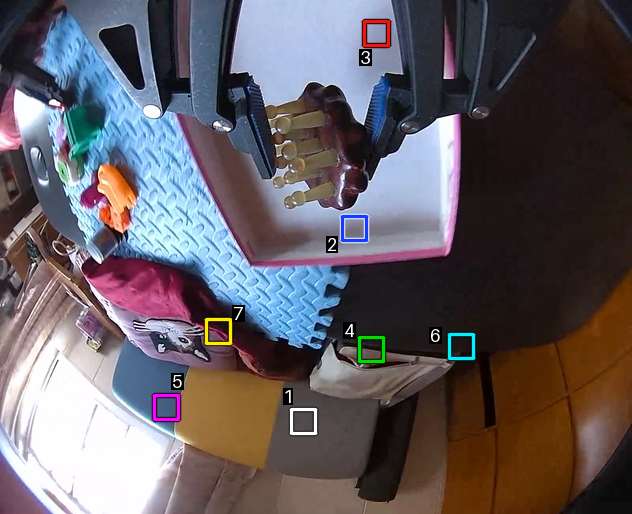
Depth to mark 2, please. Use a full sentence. From where the picture was taken, mark 2 is about 21.8 cm away.
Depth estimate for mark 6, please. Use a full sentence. The estimated depth of mark 6 from the camera is 37.3 cm.
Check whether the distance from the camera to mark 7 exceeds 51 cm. no
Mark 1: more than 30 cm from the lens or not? yes
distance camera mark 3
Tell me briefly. By my estimate, mark 3 is 11.6 cm from the camera.
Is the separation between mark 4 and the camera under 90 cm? yes
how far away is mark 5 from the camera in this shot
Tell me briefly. The depth at mark 5 is 62.9 cm.
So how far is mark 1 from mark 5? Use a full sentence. The vector from mark 1 to mark 5 has a length of 54.2 cm.
